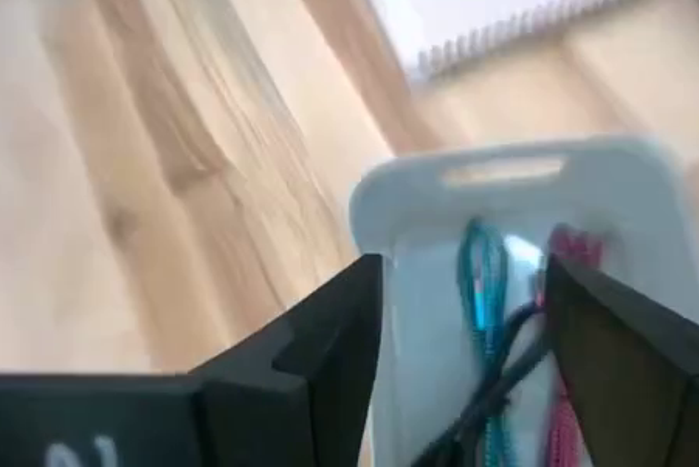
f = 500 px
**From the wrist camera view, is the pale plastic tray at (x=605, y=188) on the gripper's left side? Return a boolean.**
False

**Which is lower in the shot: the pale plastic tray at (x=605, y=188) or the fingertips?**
The fingertips.

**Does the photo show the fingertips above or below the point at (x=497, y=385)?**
Above.

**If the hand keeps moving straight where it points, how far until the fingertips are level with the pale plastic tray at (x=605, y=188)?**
122 millimeters.

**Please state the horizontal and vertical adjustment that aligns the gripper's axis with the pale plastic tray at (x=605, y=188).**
76 millimeters to the right; 26 millimeters down.

